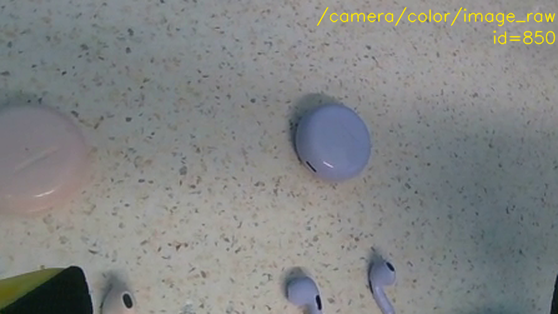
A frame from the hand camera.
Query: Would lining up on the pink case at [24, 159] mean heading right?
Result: no
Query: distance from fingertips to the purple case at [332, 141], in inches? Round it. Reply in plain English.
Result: approx 8 in
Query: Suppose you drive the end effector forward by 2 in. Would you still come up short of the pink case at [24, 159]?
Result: yes
